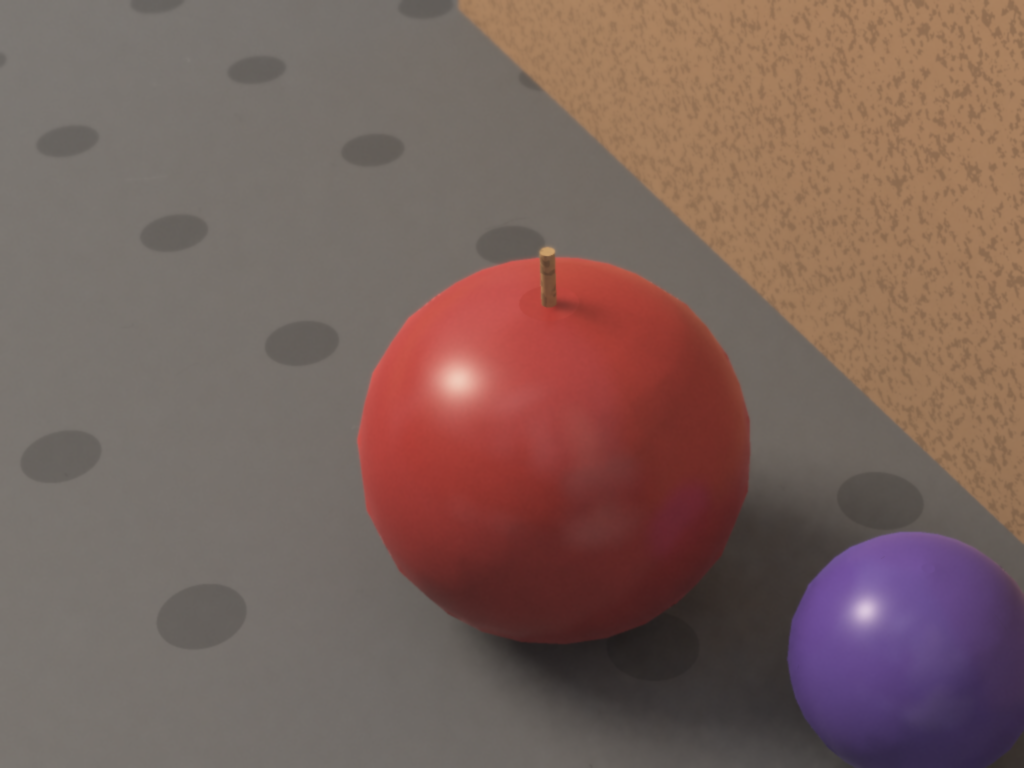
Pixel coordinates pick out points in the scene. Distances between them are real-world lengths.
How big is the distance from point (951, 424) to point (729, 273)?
0.259 feet

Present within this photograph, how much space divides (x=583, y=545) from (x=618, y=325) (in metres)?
0.036

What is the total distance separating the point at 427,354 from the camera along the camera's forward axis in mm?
274

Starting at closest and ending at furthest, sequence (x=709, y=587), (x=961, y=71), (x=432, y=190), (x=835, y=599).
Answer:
1. (x=835, y=599)
2. (x=961, y=71)
3. (x=709, y=587)
4. (x=432, y=190)

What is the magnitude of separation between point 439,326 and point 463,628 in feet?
0.198

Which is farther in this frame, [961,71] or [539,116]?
[539,116]

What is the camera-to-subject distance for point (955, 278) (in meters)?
0.309

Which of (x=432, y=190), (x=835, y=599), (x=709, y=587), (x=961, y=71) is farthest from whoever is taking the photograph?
(x=432, y=190)

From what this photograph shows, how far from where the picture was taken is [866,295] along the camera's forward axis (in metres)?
0.339

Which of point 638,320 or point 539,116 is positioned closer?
point 638,320

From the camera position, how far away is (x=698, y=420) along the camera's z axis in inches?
10.60

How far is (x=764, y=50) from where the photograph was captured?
1.135 ft

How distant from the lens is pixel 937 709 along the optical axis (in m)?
0.249

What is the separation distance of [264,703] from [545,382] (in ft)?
0.261

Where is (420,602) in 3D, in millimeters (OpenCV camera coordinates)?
(-17, 40, 310)

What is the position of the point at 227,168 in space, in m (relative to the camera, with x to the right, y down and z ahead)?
(-0.073, -0.056, 0.433)

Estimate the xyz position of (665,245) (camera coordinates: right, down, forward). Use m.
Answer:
(0.036, -0.033, 0.397)

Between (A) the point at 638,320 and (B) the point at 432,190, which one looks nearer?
(A) the point at 638,320

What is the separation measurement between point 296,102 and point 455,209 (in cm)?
7.2

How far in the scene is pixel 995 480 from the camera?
31.7cm

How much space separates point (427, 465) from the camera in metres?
0.267

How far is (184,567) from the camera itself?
0.320 metres
